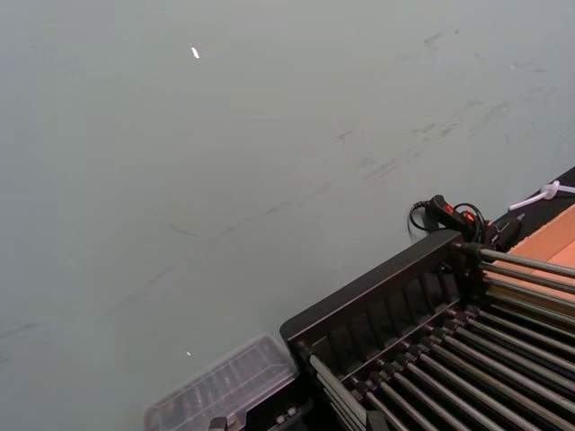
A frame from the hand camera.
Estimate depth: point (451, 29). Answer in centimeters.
45 centimeters
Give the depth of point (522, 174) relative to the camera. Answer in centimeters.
56 centimeters
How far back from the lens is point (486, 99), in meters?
0.50 meters
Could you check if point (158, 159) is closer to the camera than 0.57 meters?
yes
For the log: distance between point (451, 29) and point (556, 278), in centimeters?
33 centimeters
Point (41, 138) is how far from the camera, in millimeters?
330 millimeters
